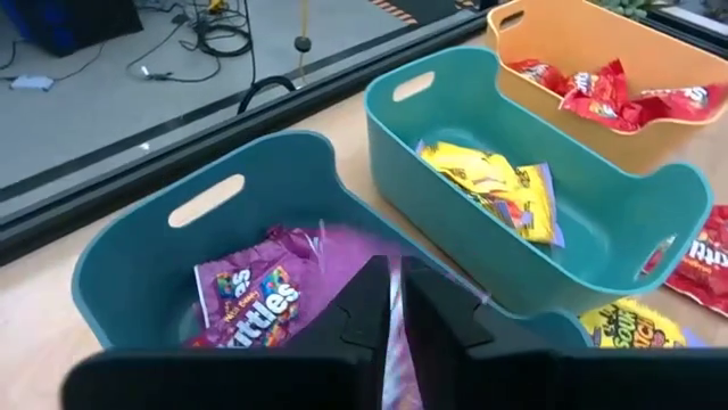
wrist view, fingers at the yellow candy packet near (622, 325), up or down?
Down
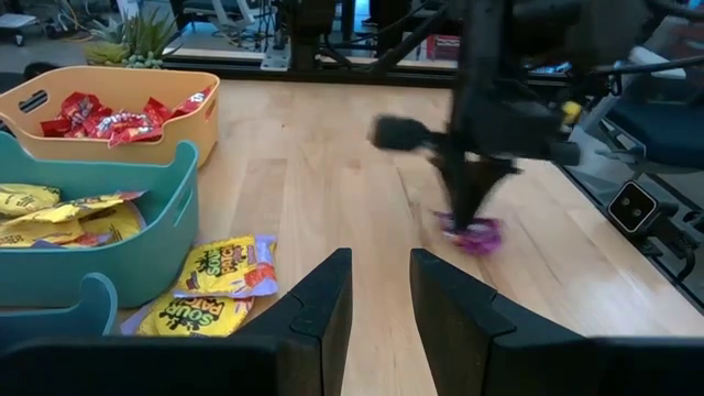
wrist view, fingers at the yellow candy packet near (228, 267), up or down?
Down
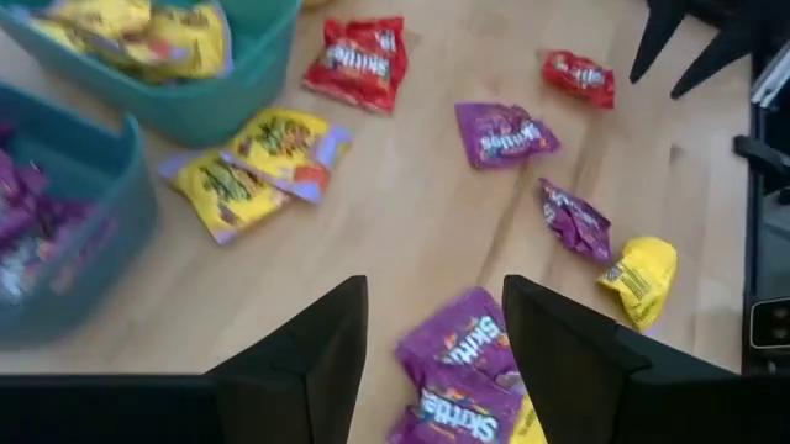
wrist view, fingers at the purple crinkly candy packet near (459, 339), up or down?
Down
